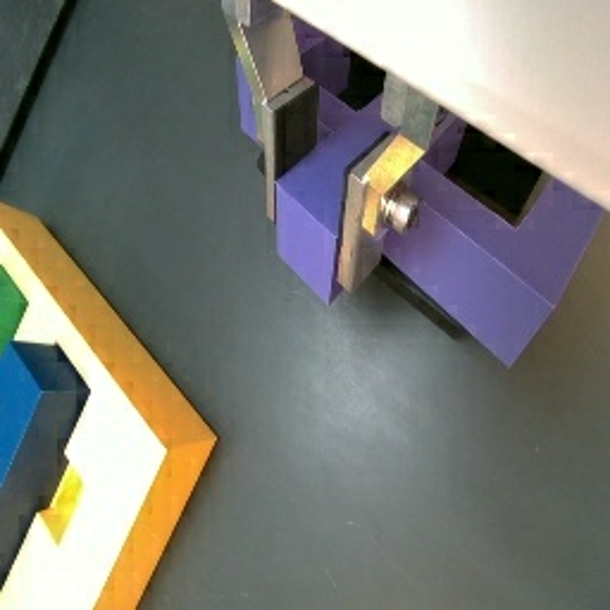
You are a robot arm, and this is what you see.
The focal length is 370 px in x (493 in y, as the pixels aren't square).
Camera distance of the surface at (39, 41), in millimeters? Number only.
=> 335
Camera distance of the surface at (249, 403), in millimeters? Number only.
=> 243
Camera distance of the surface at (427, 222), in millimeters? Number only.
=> 148
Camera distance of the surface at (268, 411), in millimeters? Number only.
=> 238
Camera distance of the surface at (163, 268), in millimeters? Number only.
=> 278
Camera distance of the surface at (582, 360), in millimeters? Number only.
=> 184
